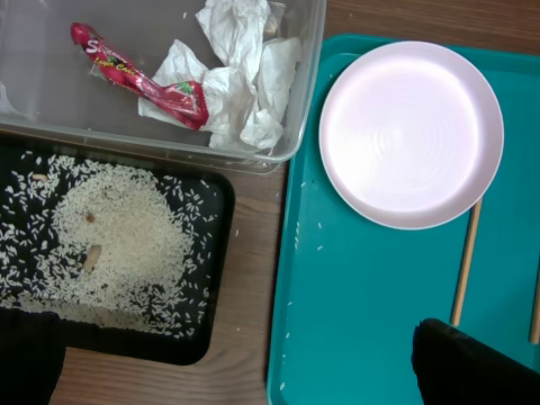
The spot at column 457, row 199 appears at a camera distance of 396 mm.
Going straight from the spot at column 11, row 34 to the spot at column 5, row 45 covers 13 mm.
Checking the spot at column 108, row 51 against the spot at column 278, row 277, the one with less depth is the spot at column 108, row 51.
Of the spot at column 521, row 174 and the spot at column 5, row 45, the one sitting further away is the spot at column 521, row 174.
